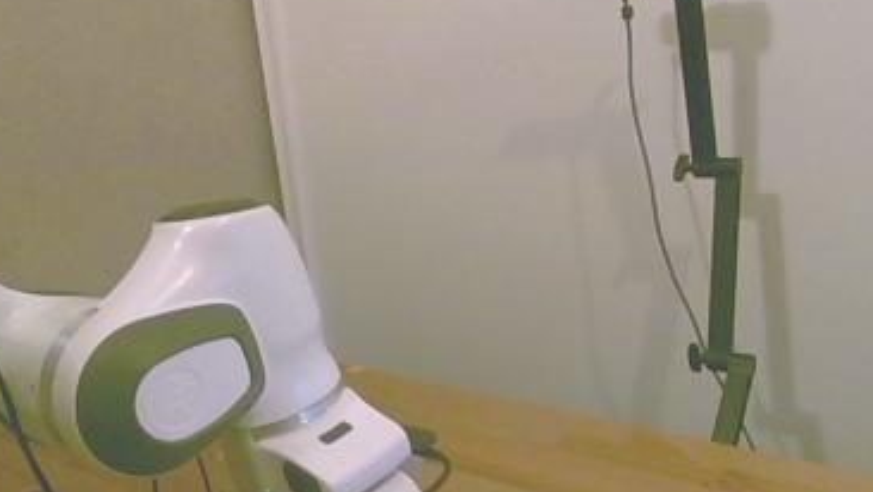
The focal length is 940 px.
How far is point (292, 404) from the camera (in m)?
0.557
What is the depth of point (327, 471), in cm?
53.0
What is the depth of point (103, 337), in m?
0.489
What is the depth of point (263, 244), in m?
0.546
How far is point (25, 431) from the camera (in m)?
0.564
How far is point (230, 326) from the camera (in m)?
0.513
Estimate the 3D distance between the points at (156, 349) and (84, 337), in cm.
4.3
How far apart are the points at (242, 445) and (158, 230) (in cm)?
13.9
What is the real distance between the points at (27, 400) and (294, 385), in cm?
15.3
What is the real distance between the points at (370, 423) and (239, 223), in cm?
14.4
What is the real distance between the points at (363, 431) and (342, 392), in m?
0.036
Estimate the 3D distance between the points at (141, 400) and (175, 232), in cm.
10.2
